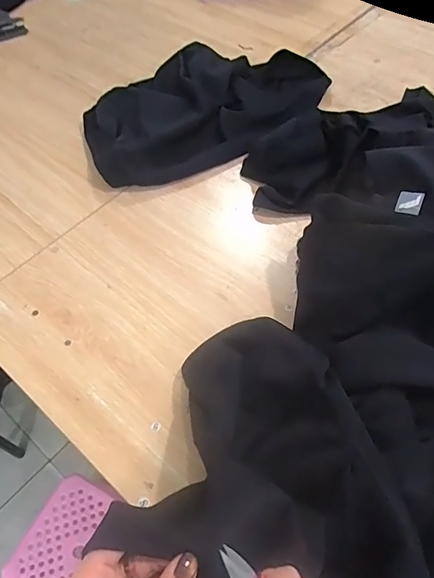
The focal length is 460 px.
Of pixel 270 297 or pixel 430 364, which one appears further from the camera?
pixel 270 297

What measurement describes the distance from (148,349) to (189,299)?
0.09 m

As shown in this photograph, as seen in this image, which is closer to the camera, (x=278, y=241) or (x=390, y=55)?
(x=278, y=241)

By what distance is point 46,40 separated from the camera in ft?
3.13

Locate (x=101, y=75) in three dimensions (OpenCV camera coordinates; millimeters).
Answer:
(-215, -399, 853)

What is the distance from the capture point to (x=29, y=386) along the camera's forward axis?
1.698ft

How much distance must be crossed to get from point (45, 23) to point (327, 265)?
895 millimetres

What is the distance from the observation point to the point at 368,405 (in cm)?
40.5

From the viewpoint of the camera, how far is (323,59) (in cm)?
87.0

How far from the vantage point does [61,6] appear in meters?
1.03

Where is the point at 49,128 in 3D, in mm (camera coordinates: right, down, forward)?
(-283, -272, 774)

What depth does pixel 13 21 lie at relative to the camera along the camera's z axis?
992 mm

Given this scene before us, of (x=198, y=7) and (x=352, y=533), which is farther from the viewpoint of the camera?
(x=198, y=7)

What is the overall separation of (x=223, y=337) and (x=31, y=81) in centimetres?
66.4

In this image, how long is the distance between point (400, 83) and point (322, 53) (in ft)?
0.55

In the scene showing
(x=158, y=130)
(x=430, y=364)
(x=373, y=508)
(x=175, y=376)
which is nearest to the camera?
(x=373, y=508)

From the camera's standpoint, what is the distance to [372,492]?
1.188ft

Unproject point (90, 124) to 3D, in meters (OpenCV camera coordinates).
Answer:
(-0.207, -0.269, 0.748)

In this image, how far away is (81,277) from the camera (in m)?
0.61

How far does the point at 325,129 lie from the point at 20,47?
68.6 centimetres

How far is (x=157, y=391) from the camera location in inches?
20.26

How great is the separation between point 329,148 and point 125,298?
364 millimetres

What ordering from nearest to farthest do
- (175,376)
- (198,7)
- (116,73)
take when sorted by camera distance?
(175,376), (116,73), (198,7)
